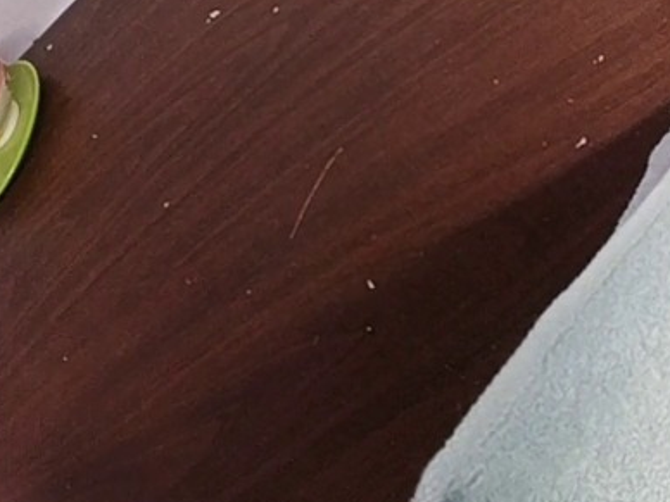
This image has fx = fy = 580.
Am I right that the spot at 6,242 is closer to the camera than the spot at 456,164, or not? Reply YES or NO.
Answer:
NO
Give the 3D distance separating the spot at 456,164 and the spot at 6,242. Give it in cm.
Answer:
37.6 cm
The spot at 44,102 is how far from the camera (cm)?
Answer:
46.6 cm
